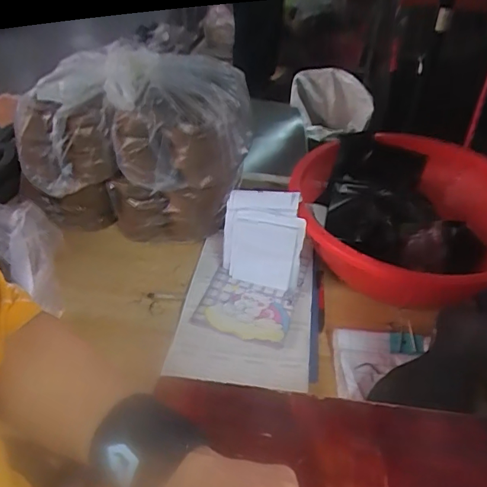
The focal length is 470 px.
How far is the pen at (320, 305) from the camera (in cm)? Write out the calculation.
Opposite edges: (320, 270), (321, 332)
Physical size parallel to the image plane ≈ 9.9 cm
Apparent size = sqrt((321 - 320)^2 + (332 - 270)^2) = 62 px
Depth = focal length * physical size / apparent size = 470 * 9.9 / 62 = 75.0 cm
